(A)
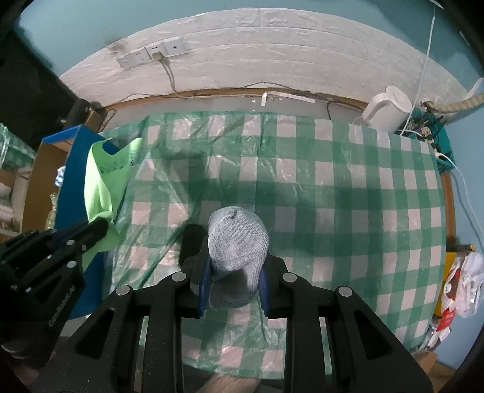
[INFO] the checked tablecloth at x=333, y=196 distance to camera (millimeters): 241
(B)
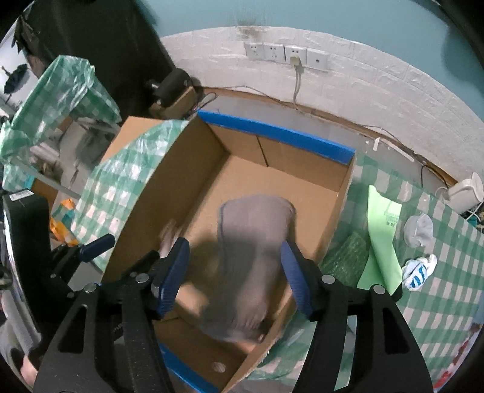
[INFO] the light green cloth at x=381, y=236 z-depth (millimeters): 220
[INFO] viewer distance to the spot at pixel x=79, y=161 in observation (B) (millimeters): 1137
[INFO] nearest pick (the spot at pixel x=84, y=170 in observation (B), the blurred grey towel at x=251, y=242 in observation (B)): blurred grey towel at x=251, y=242 in observation (B)
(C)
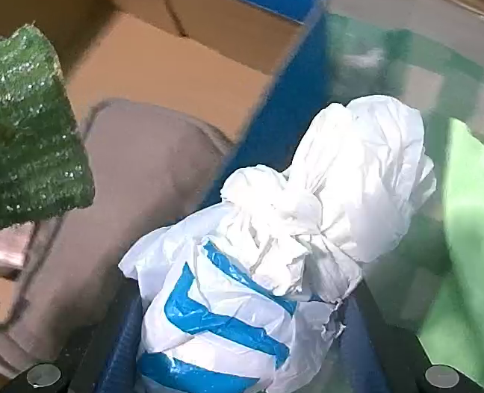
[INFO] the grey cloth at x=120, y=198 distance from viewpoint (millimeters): 282
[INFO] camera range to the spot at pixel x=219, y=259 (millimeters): 97
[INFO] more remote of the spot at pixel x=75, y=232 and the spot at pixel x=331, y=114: spot at pixel x=75, y=232
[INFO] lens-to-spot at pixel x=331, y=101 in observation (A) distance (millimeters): 668
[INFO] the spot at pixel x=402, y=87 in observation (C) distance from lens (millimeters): 296
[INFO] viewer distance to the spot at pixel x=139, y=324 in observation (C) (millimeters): 102
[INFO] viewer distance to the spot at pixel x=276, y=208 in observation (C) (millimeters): 97
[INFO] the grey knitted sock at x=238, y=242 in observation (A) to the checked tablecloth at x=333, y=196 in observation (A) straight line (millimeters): 207
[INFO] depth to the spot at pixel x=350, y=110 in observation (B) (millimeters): 611
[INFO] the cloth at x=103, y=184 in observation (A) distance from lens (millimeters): 136
